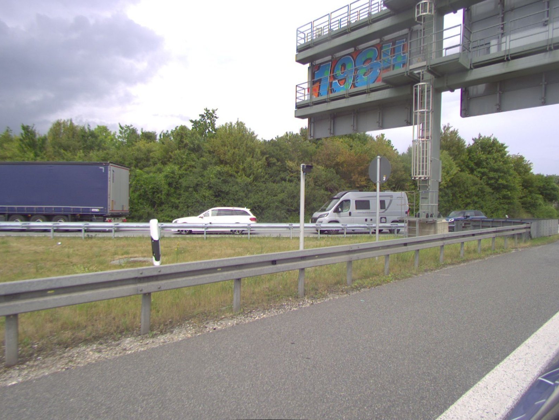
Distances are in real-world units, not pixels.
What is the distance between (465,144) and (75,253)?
3877 centimetres

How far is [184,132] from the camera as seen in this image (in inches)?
1175

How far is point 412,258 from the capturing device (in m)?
9.80

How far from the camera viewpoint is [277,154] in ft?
107

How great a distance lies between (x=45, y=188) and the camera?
19.8m

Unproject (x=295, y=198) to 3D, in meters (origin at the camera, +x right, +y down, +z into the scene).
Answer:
(1.26, -0.93, 28.80)

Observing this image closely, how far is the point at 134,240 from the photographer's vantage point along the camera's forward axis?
45.9 ft

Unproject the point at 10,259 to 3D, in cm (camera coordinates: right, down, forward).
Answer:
(-759, 133, 961)

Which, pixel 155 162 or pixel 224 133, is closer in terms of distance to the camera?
pixel 224 133

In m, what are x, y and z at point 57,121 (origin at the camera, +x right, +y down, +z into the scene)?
(-21.68, -8.25, 33.27)

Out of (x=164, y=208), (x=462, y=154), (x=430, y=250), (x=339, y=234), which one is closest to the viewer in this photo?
(x=430, y=250)

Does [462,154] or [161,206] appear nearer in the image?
[161,206]

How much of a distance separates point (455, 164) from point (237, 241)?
28.6m

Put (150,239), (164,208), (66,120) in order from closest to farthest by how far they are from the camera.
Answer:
1. (150,239)
2. (164,208)
3. (66,120)

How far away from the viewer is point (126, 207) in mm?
21960

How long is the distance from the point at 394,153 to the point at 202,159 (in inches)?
701

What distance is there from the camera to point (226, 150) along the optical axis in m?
28.4

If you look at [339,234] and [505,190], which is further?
[505,190]

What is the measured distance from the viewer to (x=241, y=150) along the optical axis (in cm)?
2841

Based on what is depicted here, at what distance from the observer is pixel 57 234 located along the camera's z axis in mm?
17245

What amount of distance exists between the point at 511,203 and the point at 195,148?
33.1m

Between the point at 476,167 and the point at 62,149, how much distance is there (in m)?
41.4

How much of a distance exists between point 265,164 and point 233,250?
64.8 ft
